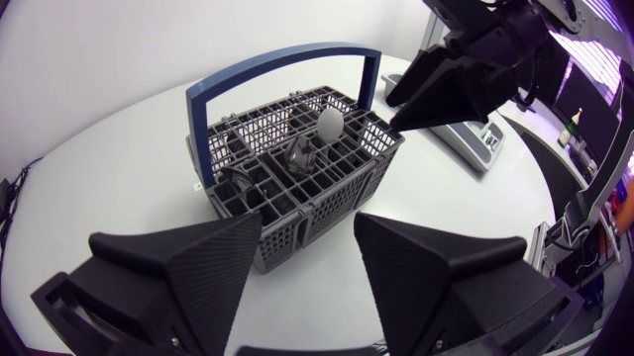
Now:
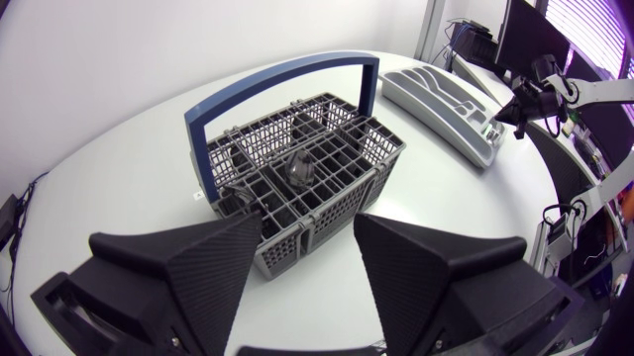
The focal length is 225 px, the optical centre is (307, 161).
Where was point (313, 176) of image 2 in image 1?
[313, 164]
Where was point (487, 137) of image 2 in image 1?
[487, 143]
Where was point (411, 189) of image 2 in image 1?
[410, 188]
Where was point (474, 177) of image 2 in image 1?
[473, 180]
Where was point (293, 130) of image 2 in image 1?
[292, 119]
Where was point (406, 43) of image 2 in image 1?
[409, 48]
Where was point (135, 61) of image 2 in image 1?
[137, 50]
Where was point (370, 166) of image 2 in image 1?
[370, 157]
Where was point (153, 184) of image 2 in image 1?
[148, 172]
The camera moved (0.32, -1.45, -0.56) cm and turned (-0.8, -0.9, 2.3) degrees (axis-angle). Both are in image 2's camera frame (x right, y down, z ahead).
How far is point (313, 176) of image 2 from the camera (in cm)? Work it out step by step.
Same point in image 1: (313, 164)
Lens distortion: small
Without the rotation = (313, 164) rotated by (0.8, 0.9, -2.3) degrees = (317, 161)
Parallax in y = 161 − 176 = -15 px
Pixels from centre = 161 − 161 = 0 px
Depth = (focal length × move down − pixels from centre × move ahead) ÷ parallax = (225 × (-1.45) − 0 × (-0.56)) ÷ (-15) = (-326.25 − 0) ÷ (-15) = -326.25 ÷ (-15) = 21.8 cm
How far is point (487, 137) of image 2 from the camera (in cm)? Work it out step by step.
Same point in image 1: (487, 143)
Lens distortion: too large to triangulate
Depth by eye ≈ 46.7 cm
